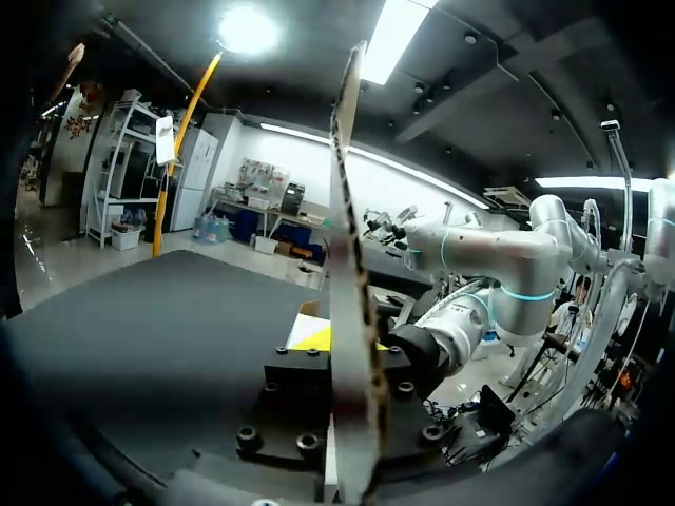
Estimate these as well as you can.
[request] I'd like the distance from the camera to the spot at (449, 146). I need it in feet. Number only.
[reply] 13.4
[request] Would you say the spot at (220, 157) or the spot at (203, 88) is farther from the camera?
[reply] spot at (220, 157)
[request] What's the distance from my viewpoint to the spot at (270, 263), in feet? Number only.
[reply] 11.2
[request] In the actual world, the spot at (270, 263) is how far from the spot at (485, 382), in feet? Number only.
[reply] 10.8
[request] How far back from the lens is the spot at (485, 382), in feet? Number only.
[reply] 4.9
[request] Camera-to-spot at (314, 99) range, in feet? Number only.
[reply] 12.3
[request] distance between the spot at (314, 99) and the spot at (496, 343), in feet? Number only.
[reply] 16.5
